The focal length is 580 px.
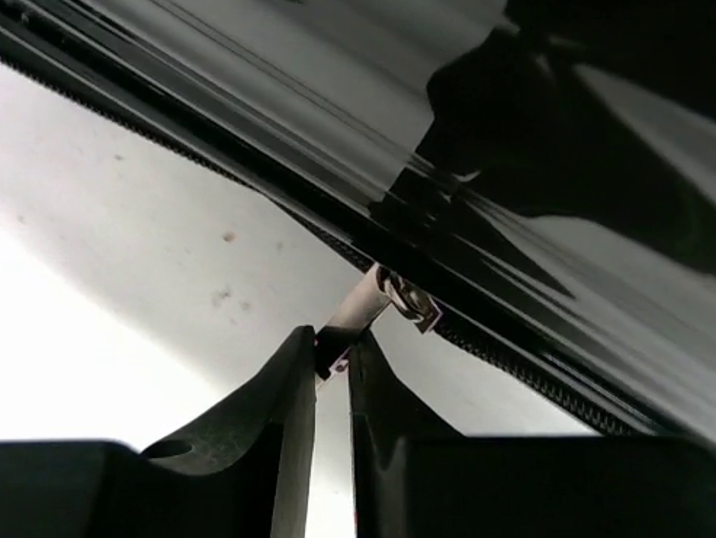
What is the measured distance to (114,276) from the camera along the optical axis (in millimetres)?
267

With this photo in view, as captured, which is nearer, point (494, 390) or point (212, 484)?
point (212, 484)

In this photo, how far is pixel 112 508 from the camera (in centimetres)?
3.6

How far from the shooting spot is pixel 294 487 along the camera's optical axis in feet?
0.33

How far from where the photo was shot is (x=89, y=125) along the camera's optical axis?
11.01 inches

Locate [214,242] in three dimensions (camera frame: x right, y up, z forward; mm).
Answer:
(-66, 12, 264)

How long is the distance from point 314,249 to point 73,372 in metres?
0.13

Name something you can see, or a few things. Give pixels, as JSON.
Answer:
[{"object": "zipper", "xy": [583, 393]}, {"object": "glossy black shell", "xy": [321, 73]}]

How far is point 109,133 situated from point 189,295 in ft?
0.30

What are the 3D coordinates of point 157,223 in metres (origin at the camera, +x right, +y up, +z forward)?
(-0.094, 0.022, 0.268)

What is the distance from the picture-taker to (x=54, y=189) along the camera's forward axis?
27.7 cm

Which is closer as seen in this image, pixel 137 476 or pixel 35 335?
pixel 137 476

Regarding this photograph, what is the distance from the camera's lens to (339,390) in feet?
0.82

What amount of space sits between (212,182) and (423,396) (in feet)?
0.45

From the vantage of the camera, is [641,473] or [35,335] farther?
[35,335]

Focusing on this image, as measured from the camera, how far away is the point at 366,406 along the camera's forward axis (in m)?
0.09

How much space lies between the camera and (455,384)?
0.800 ft

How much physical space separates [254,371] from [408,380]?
0.07m
